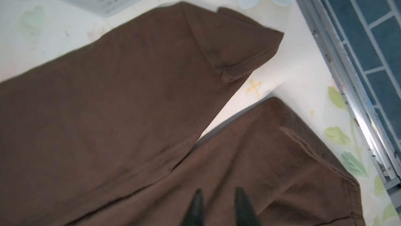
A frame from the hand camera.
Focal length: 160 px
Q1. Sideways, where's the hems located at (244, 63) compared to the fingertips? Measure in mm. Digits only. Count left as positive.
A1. -45

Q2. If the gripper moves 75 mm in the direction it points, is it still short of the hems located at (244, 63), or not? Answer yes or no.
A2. Yes

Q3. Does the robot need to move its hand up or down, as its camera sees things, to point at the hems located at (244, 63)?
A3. up

